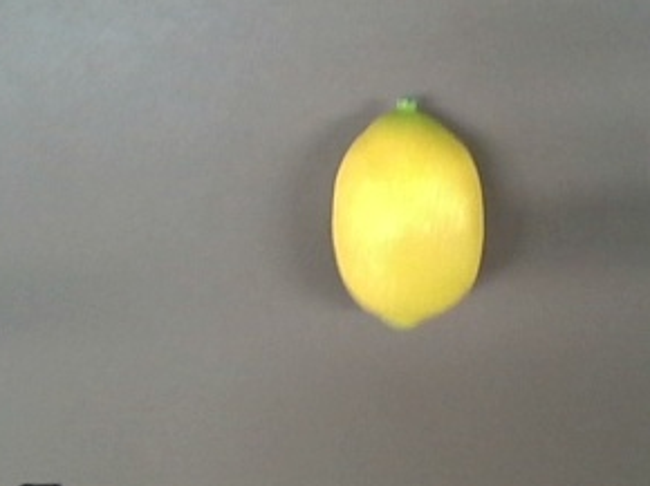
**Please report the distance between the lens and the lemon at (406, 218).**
Roughly 33.7 cm.

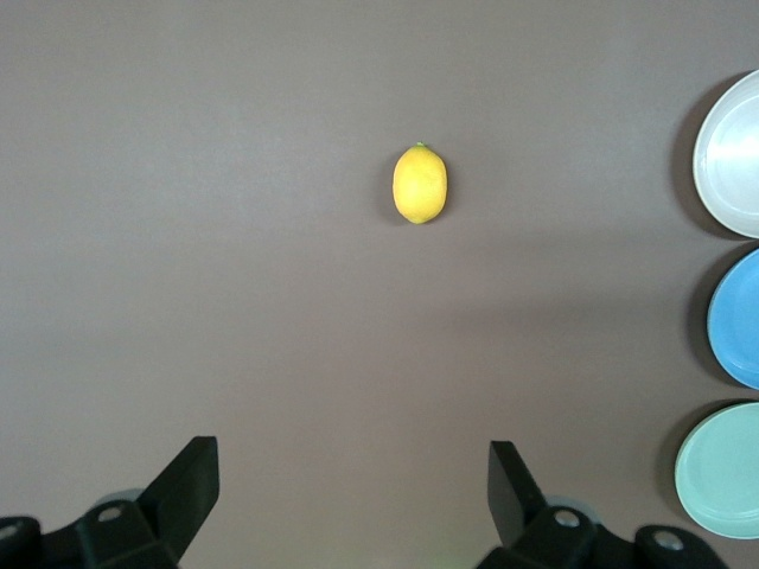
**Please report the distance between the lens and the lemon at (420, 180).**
Roughly 51.2 cm.

